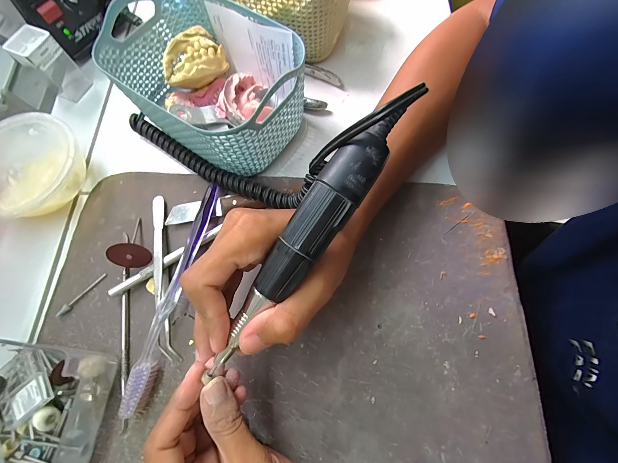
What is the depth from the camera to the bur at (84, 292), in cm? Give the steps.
Opposite edges: (58, 316), (104, 273)
Physical size across the view ≈ 5.5 cm
Size in the image = √((104 − 58)² + (316 − 273)²) = 63 px
Focal length ≈ 300 px
Depth = focal length × physical size ÷ size in the image = 300 × 5.5 ÷ 63 = 26.2 cm
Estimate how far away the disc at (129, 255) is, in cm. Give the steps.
Opposite edges: (105, 255), (152, 255)
Physical size across the view ≈ 4.0 cm
Size in the image = 152 − 105 = 47 px
Depth = focal length × physical size ÷ size in the image = 300 × 4.0 ÷ 47 = 25.5 cm
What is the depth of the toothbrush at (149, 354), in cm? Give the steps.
Opposite edges: (218, 188), (125, 419)
Physical size across the view ≈ 20.7 cm
Size in the image = √((218 − 125)² + (419 − 188)²) = 249 px
Depth = focal length × physical size ÷ size in the image = 300 × 20.7 ÷ 249 = 24.9 cm
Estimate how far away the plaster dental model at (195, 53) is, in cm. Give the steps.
Opposite edges: (162, 63), (229, 63)
Physical size across the view ≈ 6.4 cm
Size in the image = 229 − 162 = 67 px
Depth = focal length × physical size ÷ size in the image = 300 × 6.4 ÷ 67 = 28.7 cm
